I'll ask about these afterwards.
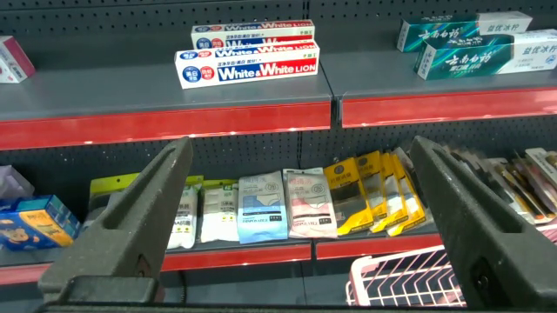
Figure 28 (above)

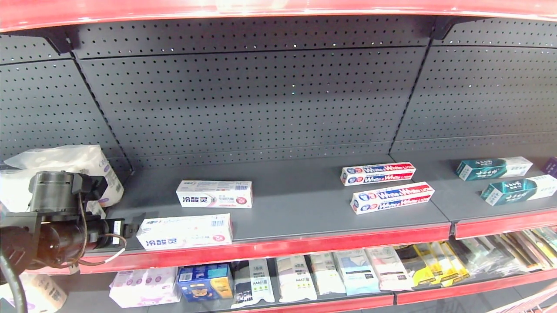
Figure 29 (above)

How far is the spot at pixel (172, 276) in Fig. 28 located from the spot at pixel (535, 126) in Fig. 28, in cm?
Somewhere around 126.0 cm.
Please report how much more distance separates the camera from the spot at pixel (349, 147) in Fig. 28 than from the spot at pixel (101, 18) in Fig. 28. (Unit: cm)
Something like 26.8 cm.
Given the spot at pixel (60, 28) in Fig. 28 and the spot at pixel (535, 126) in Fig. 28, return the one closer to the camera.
the spot at pixel (60, 28) in Fig. 28
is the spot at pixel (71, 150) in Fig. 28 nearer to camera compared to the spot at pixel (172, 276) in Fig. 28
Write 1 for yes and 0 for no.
1
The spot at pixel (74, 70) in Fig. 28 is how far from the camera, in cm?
The depth is 48.0 cm.
